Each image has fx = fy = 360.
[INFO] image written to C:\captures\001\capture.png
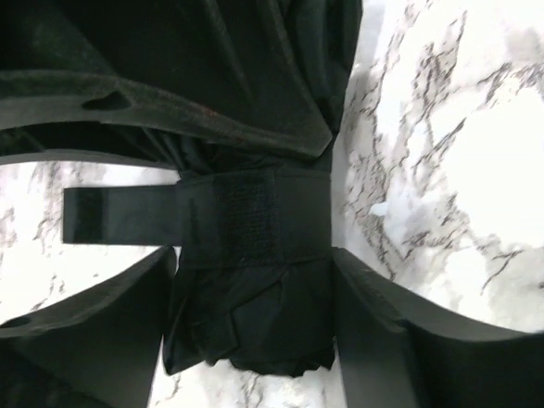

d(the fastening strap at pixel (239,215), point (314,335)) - 0.047 m
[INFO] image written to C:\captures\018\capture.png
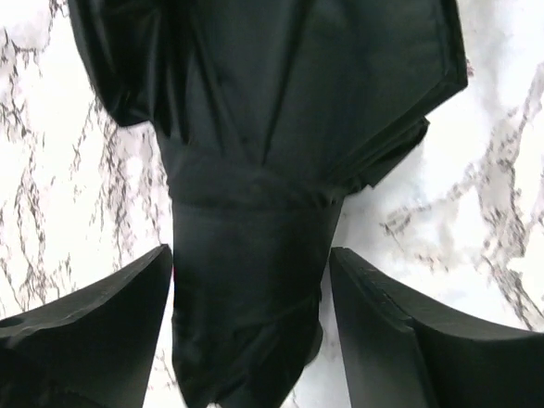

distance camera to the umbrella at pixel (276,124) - 0.104 m
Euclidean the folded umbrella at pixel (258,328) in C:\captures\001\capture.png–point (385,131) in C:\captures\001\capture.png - 0.095 m
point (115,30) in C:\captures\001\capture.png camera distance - 0.076 m
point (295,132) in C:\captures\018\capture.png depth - 0.103 m
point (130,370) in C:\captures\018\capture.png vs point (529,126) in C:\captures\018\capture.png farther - point (529,126) in C:\captures\018\capture.png
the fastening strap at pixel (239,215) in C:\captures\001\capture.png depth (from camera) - 0.116 m
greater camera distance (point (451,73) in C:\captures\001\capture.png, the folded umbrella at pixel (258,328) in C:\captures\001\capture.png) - point (451,73) in C:\captures\001\capture.png
